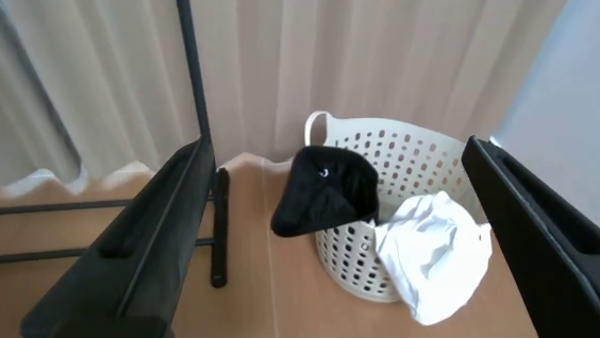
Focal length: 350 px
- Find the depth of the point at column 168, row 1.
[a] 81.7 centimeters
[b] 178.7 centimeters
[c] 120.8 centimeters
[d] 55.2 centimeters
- a
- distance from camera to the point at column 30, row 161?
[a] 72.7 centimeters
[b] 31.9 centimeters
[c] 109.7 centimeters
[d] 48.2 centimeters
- c
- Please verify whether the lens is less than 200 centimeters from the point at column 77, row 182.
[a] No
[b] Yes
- b
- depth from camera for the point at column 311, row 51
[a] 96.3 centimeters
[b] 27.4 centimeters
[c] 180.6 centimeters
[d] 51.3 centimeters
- a
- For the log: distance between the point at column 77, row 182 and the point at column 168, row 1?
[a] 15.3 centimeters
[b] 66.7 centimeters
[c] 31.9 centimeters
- b
